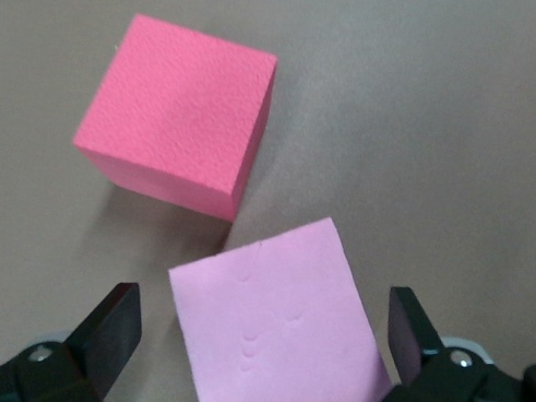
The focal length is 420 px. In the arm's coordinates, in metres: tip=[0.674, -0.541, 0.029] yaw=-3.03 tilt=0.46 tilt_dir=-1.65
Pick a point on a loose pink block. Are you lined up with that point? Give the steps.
Loose pink block: pixel (278, 323)
Going straight down, the gripper lands at: (265, 308)
Offset right in the image ≈ 0.003 m
Offset up in the image ≈ -0.005 m
Image right, in the arm's axes = (cos(yaw), sin(yaw)) = (cos(-3.03), sin(-3.03)) = (-0.994, -0.111)
Image up, in the arm's axes = (-sin(yaw), cos(yaw)) = (0.111, -0.994)
Move = offset right × image right + offset up × image up = 0.003 × (-0.994, -0.111) + (-0.005) × (0.111, -0.994) = (-0.004, 0.005) m
Target = tip + move = (0.674, -0.541) + (-0.004, 0.005) = (0.670, -0.536) m
Distance to move = √((-0.004)² + 0.005²) = 0.006 m
Lined up (within 0.02 m)? 0.006 < 0.02, so yes
